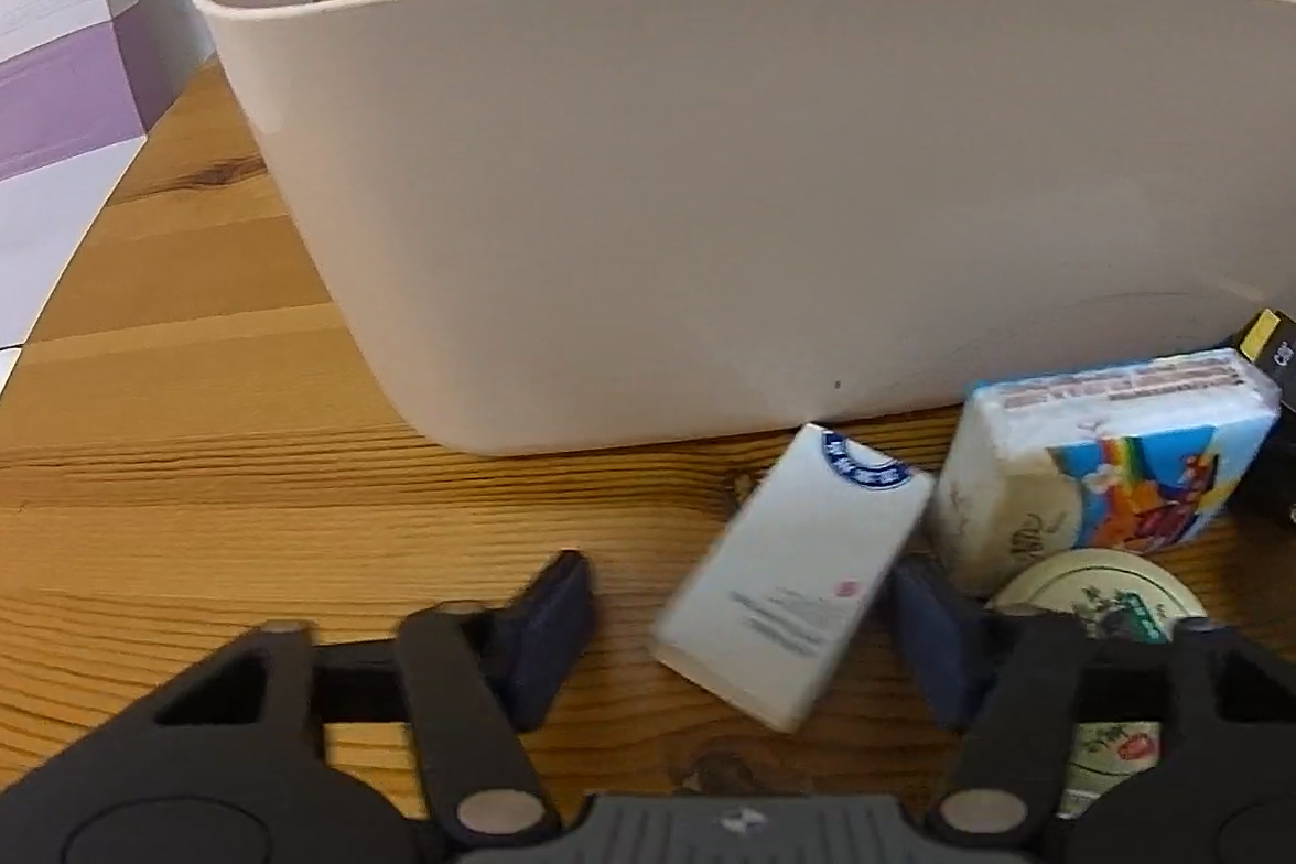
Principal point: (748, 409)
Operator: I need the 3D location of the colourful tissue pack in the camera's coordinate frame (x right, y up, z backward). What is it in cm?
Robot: [6.8, -1.6, -13.9]
